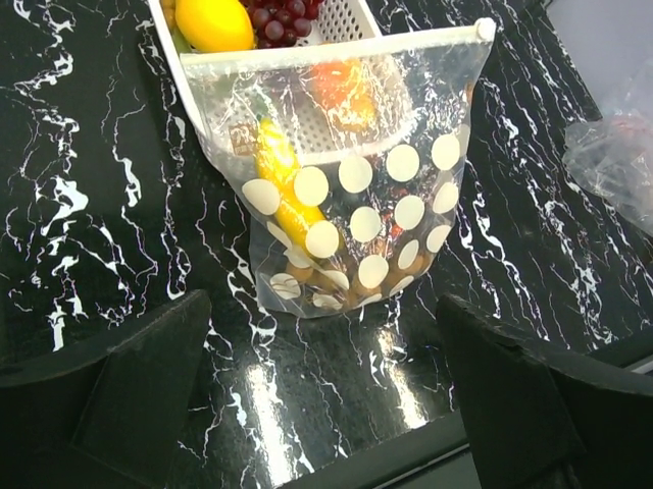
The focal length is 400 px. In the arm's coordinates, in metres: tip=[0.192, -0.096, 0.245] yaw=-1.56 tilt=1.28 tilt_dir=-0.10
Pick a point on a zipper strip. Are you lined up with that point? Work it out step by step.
Zipper strip: pixel (338, 57)
Where the gripper would land if it went straight down: (231, 363)
Error right in the picture ~ 0.030 m
Error up in the picture ~ 0.201 m
Picture right, in the arm's axes = (cos(yaw), sin(yaw)) = (cos(-1.56), sin(-1.56)) = (0.011, -1.000)
Picture up, in the arm's axes = (-sin(yaw), cos(yaw)) = (1.000, 0.011)
Move = error right * picture right + error up * picture up = 0.030 * (0.011, -1.000) + 0.201 * (1.000, 0.011) = (0.201, -0.028) m
Target = tip + move = (0.192, -0.096) + (0.201, -0.028) = (0.393, -0.124) m
Distance to move = sqrt(0.201**2 + (-0.028)**2) = 0.203 m
Lined up (within 0.02 m)? 0.203 >= 0.02, so no
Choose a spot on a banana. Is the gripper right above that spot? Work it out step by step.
Banana: pixel (279, 173)
Where the gripper would land if it went straight down: (231, 363)
Error right in the picture ~ 0.002 m
Error up in the picture ~ 0.120 m
Picture right, in the arm's axes = (cos(yaw), sin(yaw)) = (cos(-1.56), sin(-1.56)) = (0.011, -1.000)
Picture up, in the arm's axes = (-sin(yaw), cos(yaw)) = (1.000, 0.011)
Move = error right * picture right + error up * picture up = 0.002 * (0.011, -1.000) + 0.120 * (1.000, 0.011) = (0.120, -0.001) m
Target = tip + move = (0.192, -0.096) + (0.120, -0.001) = (0.312, -0.097) m
Distance to move = sqrt(0.120**2 + (-0.001)**2) = 0.120 m
Lined up (within 0.02 m)? 0.120 >= 0.02, so no
